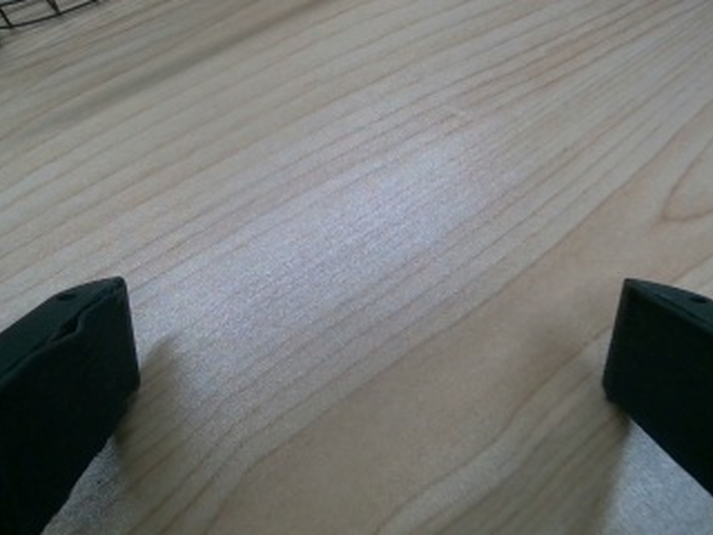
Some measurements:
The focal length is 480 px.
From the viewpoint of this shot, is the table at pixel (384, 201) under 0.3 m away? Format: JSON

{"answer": true}

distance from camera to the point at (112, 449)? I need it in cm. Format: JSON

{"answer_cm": 8.9}

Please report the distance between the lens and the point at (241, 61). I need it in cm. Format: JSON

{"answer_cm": 13.6}

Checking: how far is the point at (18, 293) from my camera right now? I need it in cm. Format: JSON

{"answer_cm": 10.1}

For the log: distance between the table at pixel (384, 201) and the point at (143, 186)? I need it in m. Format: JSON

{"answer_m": 0.060}

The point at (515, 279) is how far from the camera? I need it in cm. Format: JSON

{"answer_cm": 11.3}

